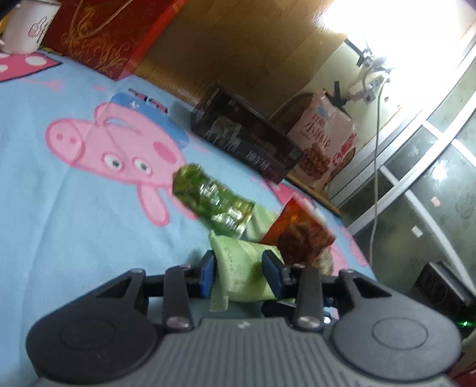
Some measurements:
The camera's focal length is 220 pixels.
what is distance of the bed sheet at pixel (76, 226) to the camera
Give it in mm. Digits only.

108

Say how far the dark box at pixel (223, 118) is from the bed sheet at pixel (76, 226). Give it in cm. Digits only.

28.1

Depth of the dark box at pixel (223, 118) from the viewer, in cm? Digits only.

33.5

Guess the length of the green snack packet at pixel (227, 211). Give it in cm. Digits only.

8.7

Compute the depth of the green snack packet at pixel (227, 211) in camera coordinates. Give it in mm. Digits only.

221

